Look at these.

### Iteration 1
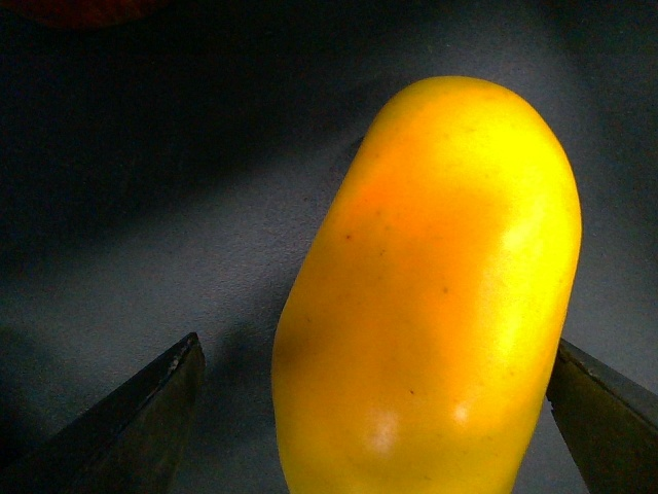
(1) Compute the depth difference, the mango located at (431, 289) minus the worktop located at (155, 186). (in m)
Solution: -0.054 meters
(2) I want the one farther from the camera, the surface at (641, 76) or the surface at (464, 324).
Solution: The surface at (641, 76)

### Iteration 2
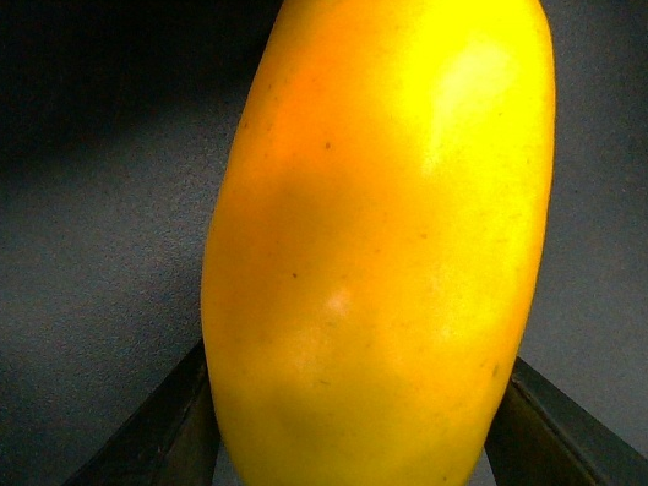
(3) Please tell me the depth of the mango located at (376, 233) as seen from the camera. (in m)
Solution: 0.063 meters

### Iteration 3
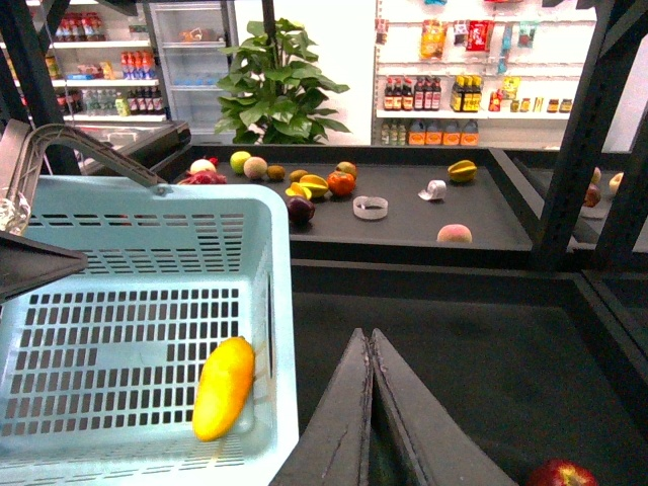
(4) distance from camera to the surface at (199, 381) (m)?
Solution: 0.508 meters
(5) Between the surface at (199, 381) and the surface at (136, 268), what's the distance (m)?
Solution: 0.166 meters
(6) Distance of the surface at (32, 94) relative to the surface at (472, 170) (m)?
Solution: 1.112 meters

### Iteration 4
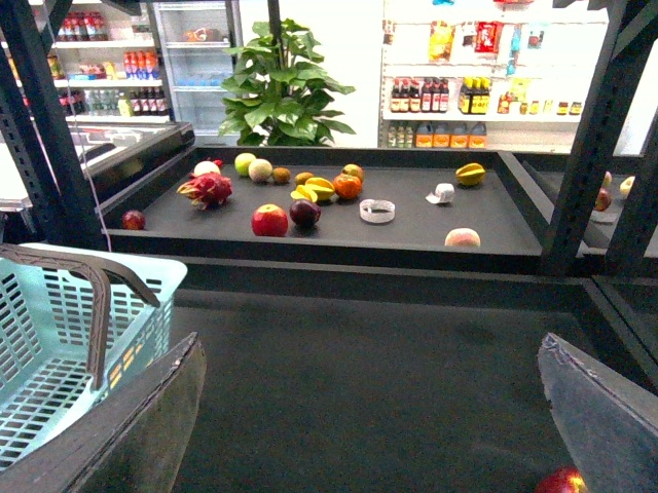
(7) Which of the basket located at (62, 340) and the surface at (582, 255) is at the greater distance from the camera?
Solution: The surface at (582, 255)
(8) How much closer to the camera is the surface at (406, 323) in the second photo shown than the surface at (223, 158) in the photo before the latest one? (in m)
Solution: 1.411 meters
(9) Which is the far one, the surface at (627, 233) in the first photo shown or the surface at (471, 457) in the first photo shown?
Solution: The surface at (627, 233) in the first photo shown
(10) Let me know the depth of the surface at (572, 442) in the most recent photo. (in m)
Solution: 0.086 meters
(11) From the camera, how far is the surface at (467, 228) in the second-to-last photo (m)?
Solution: 0.952 meters
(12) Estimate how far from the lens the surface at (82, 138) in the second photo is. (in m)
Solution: 0.114 meters
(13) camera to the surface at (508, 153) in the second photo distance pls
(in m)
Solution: 0.065 meters
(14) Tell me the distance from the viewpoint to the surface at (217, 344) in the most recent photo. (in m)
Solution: 0.717 meters
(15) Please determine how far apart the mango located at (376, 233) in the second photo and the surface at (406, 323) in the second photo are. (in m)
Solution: 0.012 meters
